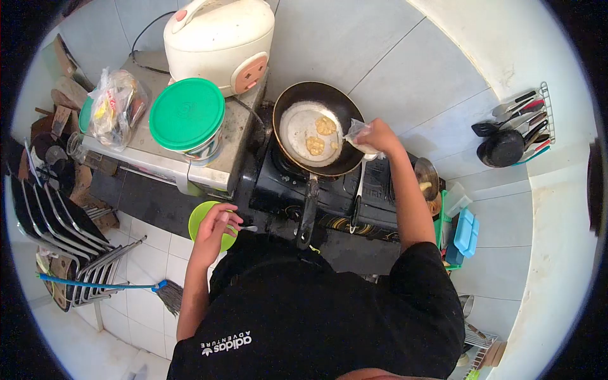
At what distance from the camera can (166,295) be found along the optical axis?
104.9 centimetres

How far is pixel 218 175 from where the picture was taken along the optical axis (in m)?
0.356

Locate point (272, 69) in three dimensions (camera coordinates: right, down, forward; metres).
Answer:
(-0.109, -0.387, 0.551)

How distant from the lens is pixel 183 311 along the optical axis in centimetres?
29.1

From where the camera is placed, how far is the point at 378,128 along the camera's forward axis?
43.8 centimetres

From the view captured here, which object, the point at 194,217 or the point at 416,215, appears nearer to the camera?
the point at 416,215

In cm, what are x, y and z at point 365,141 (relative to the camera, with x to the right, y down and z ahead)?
(15.3, -11.8, 47.5)

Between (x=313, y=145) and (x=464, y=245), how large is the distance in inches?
34.73

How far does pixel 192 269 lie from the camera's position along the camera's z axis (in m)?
0.326

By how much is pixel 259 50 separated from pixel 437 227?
3.397ft

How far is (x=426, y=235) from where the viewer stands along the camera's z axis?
1.187ft

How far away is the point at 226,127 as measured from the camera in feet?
1.230

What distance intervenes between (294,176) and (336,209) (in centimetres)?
18.1

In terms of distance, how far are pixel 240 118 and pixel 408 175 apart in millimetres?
383

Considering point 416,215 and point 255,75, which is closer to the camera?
point 255,75

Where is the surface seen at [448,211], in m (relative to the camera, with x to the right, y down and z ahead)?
(0.777, 0.130, 0.850)

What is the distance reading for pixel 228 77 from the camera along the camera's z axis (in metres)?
0.280

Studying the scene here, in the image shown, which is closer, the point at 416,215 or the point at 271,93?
the point at 416,215

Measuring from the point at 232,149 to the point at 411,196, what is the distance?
0.387 m

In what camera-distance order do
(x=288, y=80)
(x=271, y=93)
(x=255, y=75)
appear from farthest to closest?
(x=271, y=93), (x=288, y=80), (x=255, y=75)

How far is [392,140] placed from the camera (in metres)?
0.409

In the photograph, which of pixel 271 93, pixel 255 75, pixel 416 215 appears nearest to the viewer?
pixel 255 75

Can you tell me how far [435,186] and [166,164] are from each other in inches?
35.41
